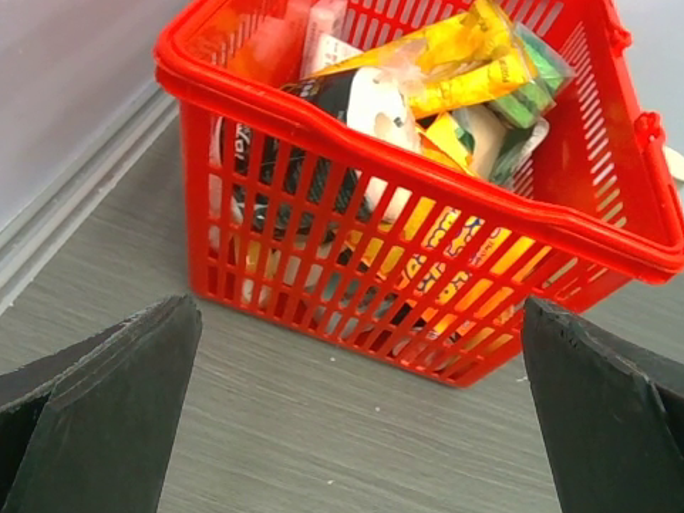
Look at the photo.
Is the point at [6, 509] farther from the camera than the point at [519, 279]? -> No
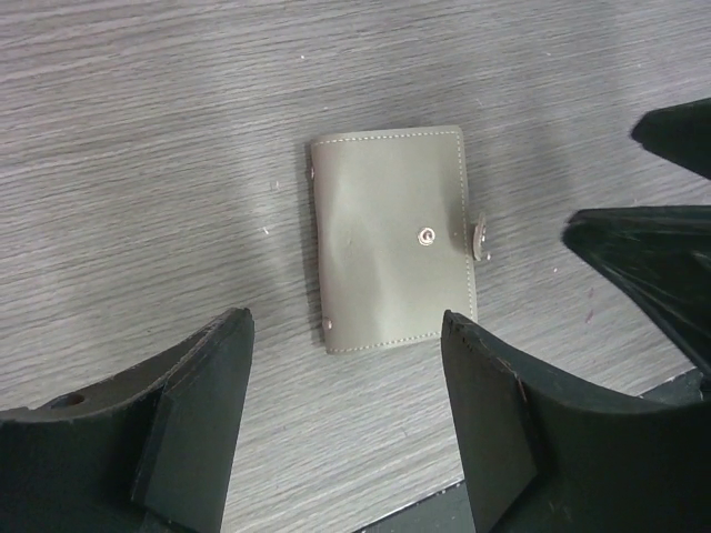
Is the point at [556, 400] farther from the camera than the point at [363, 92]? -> No
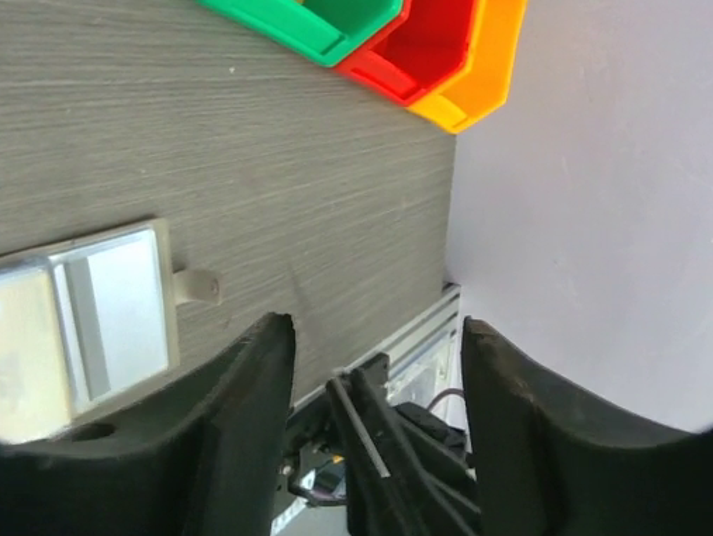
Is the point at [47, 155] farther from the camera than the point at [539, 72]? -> No
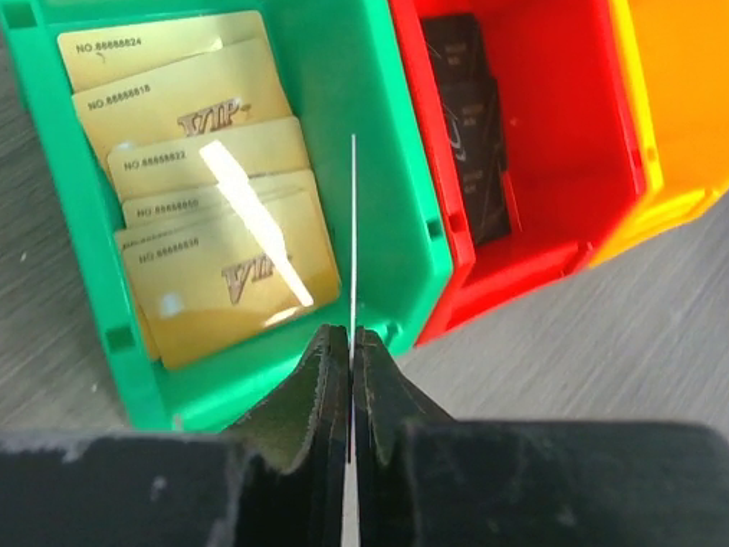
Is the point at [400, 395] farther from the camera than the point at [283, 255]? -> No
